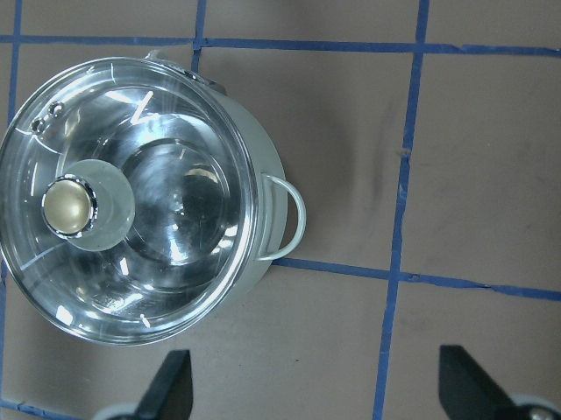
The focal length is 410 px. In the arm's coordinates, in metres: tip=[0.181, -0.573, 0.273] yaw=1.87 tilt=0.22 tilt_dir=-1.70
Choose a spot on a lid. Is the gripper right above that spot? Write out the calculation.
Lid: at (167, 227)
Going straight down, the gripper lands at: (347, 263)
Error right in the image ≈ -0.186 m
Error up in the image ≈ 0.041 m
Image right, in the arm's axes = (cos(yaw), sin(yaw)) = (cos(1.87), sin(1.87)) = (-0.295, 0.956)
Image up, in the arm's axes = (-sin(yaw), cos(yaw)) = (-0.956, -0.295)
Move = error right × image right + error up × image up = -0.186 × (-0.295, 0.956) + 0.041 × (-0.956, -0.295) = (0.016, -0.190) m
New position = tip + move = (0.181, -0.573) + (0.016, -0.190) = (0.197, -0.763) m
Length of the move = √(0.016² + (-0.190)²) = 0.191 m
Lined up (within 0.02 m)? 0.191 ≥ 0.02, so no
